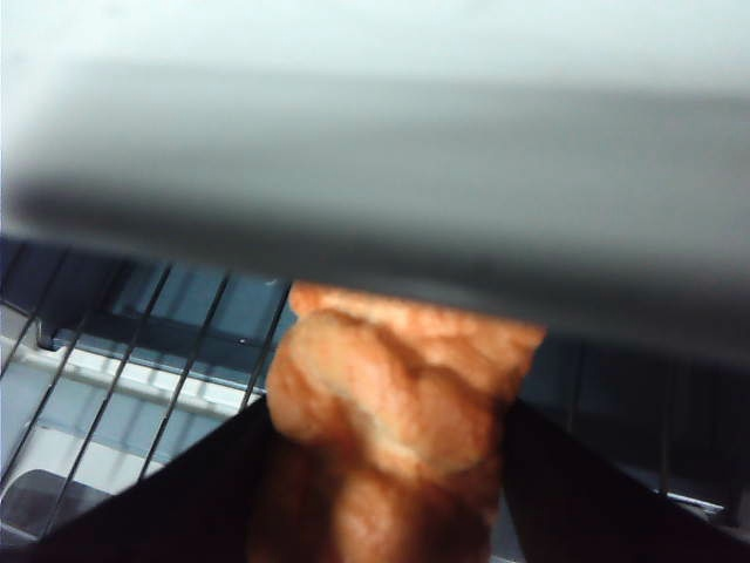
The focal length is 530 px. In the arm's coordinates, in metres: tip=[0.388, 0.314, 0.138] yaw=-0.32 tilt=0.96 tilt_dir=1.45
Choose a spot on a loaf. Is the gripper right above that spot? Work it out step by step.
Loaf: pixel (393, 411)
Spot straight below the gripper: (388, 406)
Error right in the picture ≈ 0.008 m
Error up in the picture ≈ -0.011 m
Picture right, in the arm's axes = (cos(yaw), sin(yaw)) = (cos(-0.32), sin(-0.32)) = (0.949, -0.315)
Picture up, in the arm's axes = (-sin(yaw), cos(yaw)) = (0.315, 0.949)
Move = error right * picture right + error up * picture up = 0.008 * (0.949, -0.315) + (-0.011) * (0.315, 0.949) = (0.004, -0.013) m
Goal = tip + move = (0.388, 0.314) + (0.004, -0.013) = (0.392, 0.301) m
Length of the move = sqrt(0.004^2 + (-0.013)^2) = 0.014 m
Lined up (within 0.02 m)? 0.014 < 0.02, so yes
